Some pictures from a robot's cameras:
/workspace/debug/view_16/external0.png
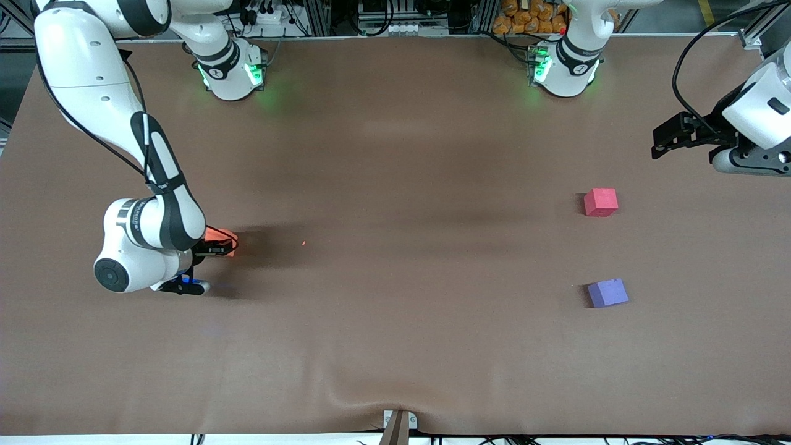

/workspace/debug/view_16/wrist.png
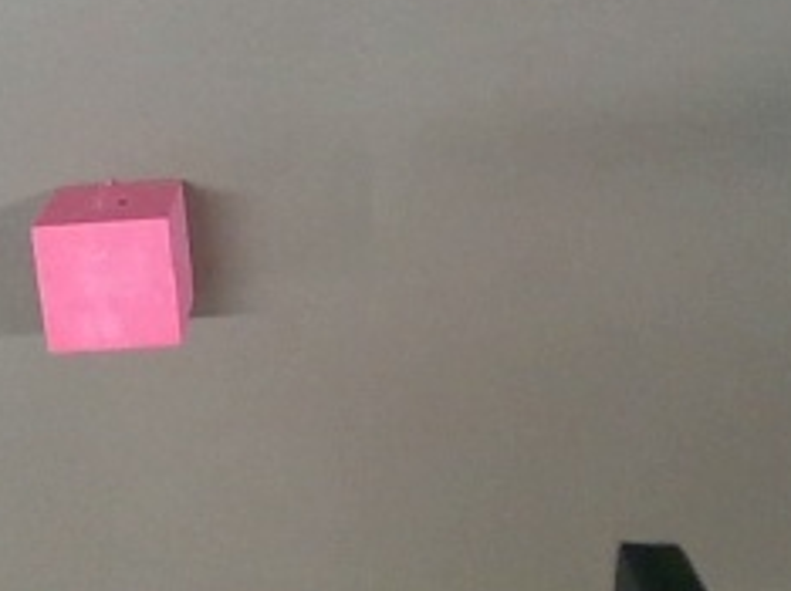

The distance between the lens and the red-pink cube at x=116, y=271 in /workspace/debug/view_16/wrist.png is 56.7 cm.
